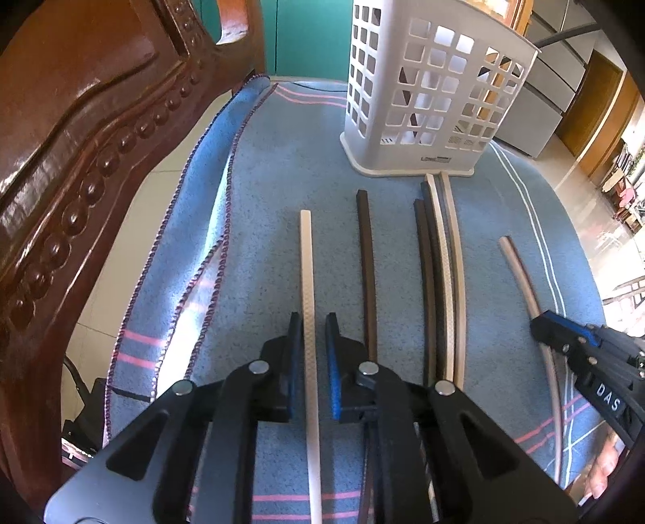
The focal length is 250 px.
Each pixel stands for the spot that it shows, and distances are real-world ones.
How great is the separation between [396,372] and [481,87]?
0.200 metres

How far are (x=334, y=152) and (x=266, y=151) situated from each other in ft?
0.190

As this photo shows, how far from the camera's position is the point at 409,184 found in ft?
0.608

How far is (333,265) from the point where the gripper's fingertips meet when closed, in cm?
3.7

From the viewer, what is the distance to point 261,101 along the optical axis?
192 mm

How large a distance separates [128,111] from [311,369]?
0.150 meters

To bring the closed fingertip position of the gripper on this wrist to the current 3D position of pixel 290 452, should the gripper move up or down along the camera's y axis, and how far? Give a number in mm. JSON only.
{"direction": "down", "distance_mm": 57}

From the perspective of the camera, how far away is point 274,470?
8.5 cm

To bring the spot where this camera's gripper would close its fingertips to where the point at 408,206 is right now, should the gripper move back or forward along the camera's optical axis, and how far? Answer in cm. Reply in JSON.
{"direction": "forward", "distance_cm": 4.2}

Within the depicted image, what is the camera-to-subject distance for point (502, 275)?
0.481 feet

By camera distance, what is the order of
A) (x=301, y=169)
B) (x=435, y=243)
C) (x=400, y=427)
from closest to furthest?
(x=400, y=427) → (x=435, y=243) → (x=301, y=169)

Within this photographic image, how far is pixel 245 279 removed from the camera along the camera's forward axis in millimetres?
131

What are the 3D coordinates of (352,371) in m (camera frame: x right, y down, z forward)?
(0.014, 0.039, 0.080)

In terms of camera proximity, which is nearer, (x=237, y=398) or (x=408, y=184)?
(x=237, y=398)

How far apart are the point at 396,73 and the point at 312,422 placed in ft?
0.646

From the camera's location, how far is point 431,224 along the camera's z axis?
162 millimetres

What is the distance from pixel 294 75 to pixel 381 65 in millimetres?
1432

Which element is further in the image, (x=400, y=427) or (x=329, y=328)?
(x=329, y=328)

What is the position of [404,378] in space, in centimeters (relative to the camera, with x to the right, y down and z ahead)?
(4.9, 6.3, 11.4)

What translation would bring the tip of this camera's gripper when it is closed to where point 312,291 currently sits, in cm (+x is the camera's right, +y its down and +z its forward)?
(0.1, -1.8, 0.3)

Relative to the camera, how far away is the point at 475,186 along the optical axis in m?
0.192

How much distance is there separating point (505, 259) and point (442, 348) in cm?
10.1

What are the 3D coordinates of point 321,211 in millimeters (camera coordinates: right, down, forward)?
(7, -33, 162)

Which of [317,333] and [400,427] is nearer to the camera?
[400,427]

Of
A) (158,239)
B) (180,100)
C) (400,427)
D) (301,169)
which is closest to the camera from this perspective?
(400,427)

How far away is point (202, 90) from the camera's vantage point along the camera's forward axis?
0.116m

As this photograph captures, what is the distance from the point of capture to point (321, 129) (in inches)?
8.11
